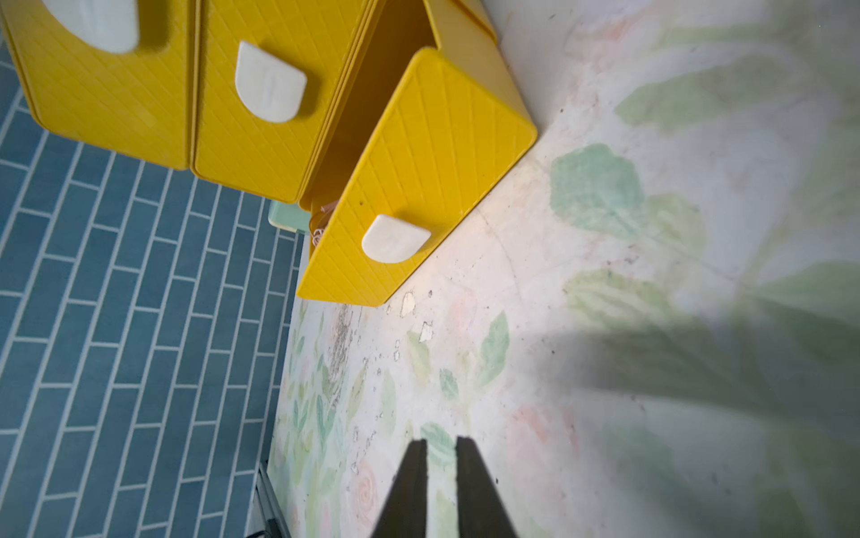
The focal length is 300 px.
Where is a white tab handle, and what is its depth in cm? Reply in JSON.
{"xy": [270, 83], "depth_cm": 17.6}
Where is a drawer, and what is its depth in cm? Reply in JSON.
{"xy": [109, 99], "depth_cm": 17.7}
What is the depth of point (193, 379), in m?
0.576
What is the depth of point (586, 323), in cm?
11.6
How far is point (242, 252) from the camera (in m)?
0.656
